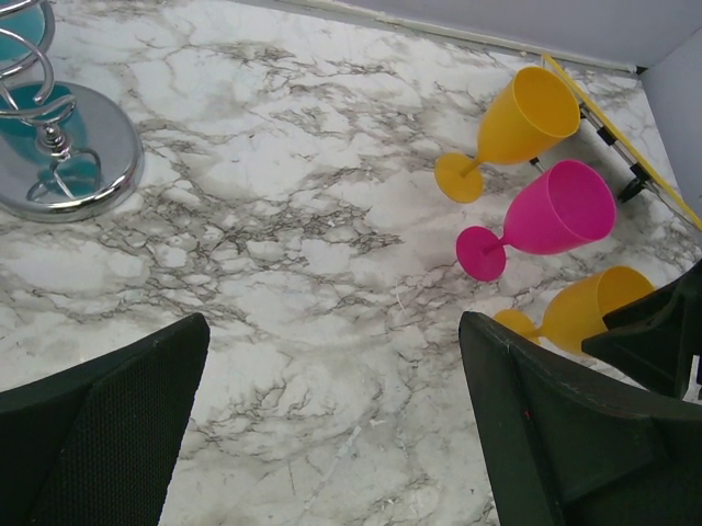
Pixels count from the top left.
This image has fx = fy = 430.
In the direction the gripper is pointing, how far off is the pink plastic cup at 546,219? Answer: Roughly 0.209 m ahead of the tips.
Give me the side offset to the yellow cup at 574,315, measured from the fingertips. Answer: About 0.214 m to the right, I think.
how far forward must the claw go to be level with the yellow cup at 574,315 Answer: The yellow cup at 574,315 is 0.140 m ahead.
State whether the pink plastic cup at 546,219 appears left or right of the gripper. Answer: Right.
